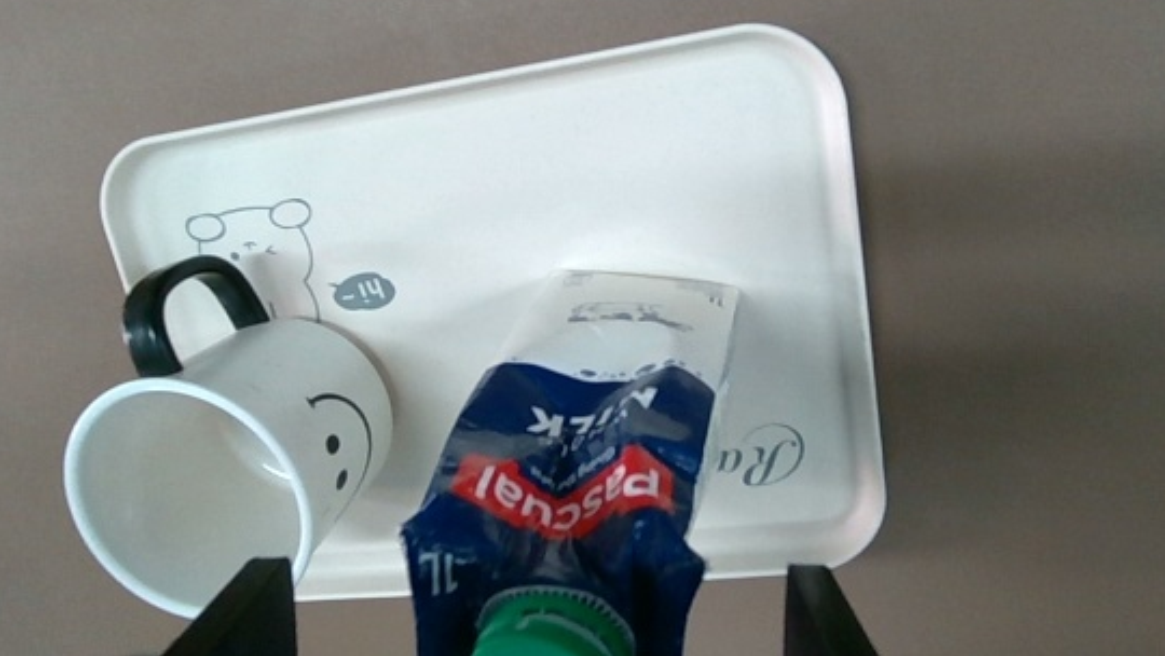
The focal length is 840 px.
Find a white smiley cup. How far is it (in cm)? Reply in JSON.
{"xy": [221, 460], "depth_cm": 36.1}
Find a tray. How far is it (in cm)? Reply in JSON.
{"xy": [404, 219], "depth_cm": 34.0}
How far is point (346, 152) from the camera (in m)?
0.34
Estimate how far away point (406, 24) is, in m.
0.32
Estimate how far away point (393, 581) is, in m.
0.39
